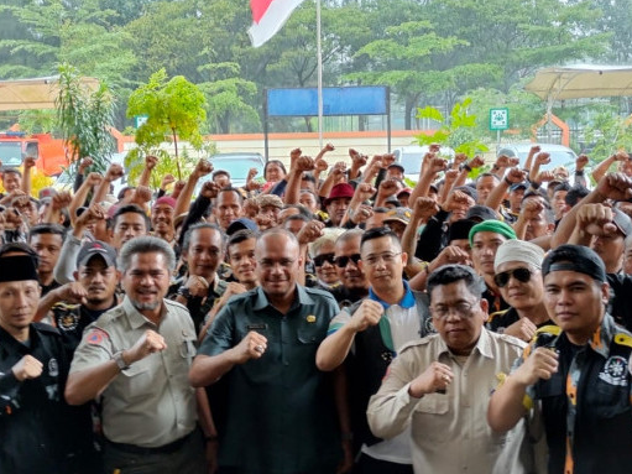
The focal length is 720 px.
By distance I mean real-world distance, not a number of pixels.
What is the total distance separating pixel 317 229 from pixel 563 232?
1078 millimetres

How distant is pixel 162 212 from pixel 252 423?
110 inches

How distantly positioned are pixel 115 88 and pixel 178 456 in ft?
55.5

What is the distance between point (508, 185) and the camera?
185 inches

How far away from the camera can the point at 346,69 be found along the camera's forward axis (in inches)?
776

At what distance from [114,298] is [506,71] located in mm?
17738

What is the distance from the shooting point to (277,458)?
2.65 metres

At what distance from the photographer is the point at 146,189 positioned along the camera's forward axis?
5.36 m

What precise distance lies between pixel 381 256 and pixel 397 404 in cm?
67

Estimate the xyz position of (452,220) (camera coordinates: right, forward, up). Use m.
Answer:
(0.81, 4.31, 0.10)

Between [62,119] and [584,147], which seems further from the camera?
[584,147]

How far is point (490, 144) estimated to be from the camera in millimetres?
19229

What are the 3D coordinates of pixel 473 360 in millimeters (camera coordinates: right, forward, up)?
(520, 2423, -409)

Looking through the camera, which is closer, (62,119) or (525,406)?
(525,406)

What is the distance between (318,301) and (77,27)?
18.1 m

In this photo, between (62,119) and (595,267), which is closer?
(595,267)

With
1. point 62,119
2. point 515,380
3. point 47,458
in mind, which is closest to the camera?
point 515,380

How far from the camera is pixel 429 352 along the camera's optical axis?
2.45 meters

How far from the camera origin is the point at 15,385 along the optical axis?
2.37 m

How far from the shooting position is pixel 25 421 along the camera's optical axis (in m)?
2.46

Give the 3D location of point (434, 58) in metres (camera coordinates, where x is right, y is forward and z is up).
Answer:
(3.18, 19.27, 4.77)

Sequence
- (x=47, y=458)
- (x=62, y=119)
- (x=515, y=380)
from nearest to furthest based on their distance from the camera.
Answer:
1. (x=515, y=380)
2. (x=47, y=458)
3. (x=62, y=119)

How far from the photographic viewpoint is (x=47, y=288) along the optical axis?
3574 mm
